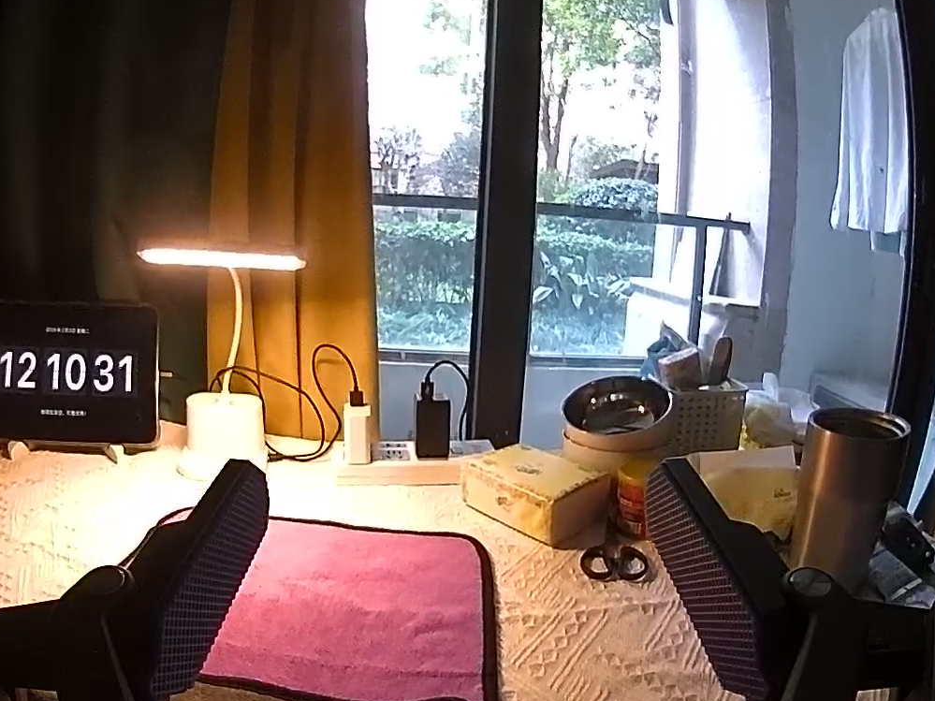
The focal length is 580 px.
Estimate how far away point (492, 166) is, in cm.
76.0
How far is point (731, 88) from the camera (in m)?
2.031
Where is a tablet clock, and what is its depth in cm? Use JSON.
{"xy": [66, 372], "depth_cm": 58.5}
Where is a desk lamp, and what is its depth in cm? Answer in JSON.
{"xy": [227, 427], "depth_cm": 61.6}
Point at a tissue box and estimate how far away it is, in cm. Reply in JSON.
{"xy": [529, 489], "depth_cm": 50.5}
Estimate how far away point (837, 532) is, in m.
0.339
